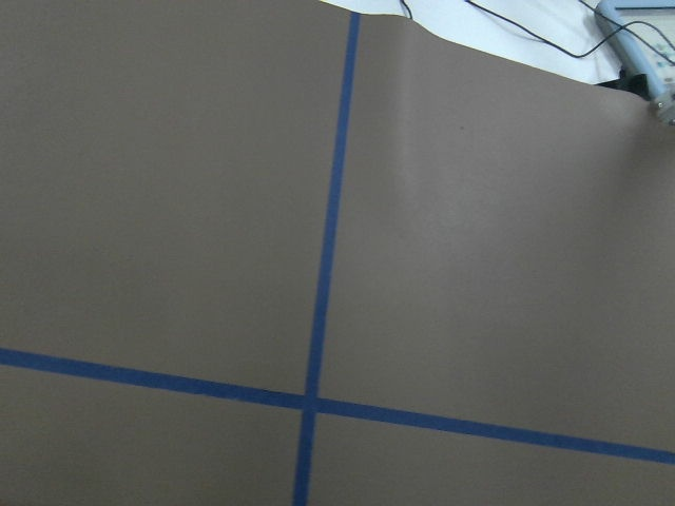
Q1. Going by depth from the camera, is the spot at pixel (362, 323) the nearer one relative to the spot at pixel (289, 60)? (Y/N)
A1. Y

Q2. Going by depth from the camera, is the spot at pixel (232, 303) the nearer one relative to the spot at pixel (579, 221)? (Y/N)
A2. Y

Q3. Going by depth from the camera, is the spot at pixel (601, 21) the nearer one relative to the spot at pixel (484, 373)? (Y/N)
A3. N

Q4. Give me the range from the camera to the spot at pixel (304, 376). (Unit: inches) No need to be exact. Tell me briefly.
A4. The estimated depth of the spot at pixel (304, 376) from the camera is 14 inches.

